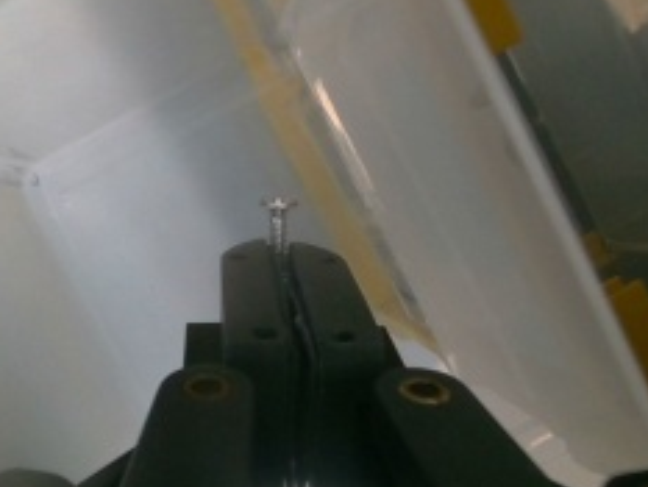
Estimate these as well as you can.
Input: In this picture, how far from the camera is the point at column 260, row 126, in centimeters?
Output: Roughly 34.4 cm.
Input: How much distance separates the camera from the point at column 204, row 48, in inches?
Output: Roughly 13.2 in.
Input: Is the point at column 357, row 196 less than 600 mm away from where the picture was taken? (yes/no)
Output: Yes.
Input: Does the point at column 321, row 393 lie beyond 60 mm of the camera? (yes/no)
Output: Yes.
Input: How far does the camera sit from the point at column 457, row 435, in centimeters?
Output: Roughly 6.5 cm.
